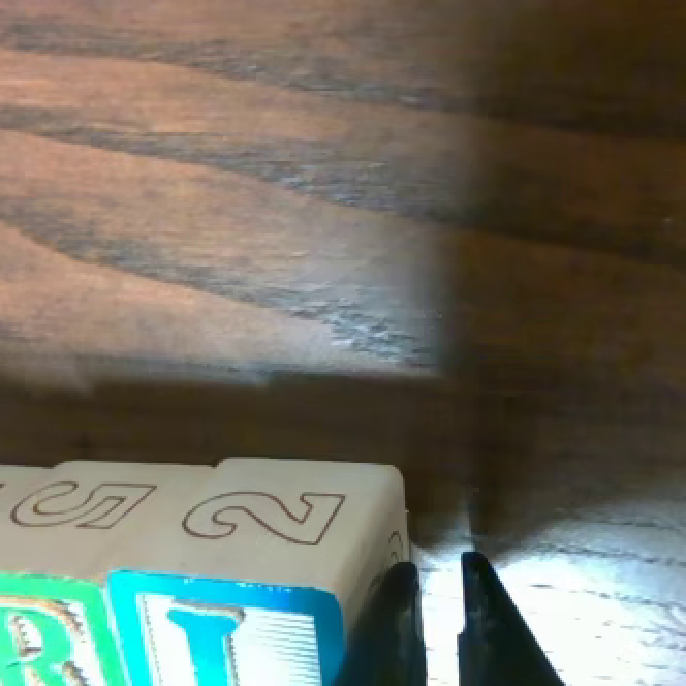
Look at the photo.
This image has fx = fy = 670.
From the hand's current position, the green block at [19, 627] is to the left.
